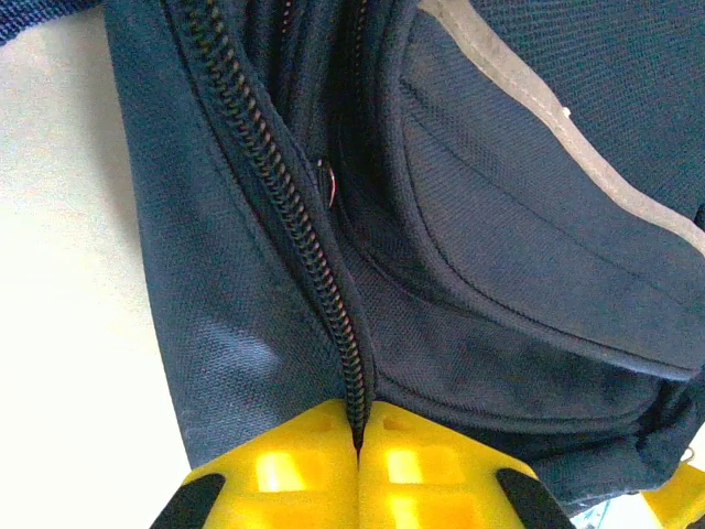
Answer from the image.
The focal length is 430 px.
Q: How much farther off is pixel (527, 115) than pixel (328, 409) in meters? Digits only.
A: 0.031
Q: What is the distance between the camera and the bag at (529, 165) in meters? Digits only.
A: 0.121
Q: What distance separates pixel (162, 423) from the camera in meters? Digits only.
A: 0.142
